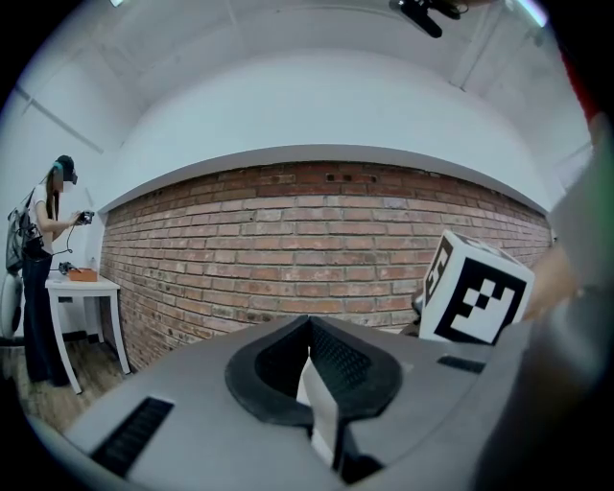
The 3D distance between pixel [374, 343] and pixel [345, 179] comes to 64.2 cm.
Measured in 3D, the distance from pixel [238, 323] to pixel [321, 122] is 90.3 cm.
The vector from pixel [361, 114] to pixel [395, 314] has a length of 86.0 cm.
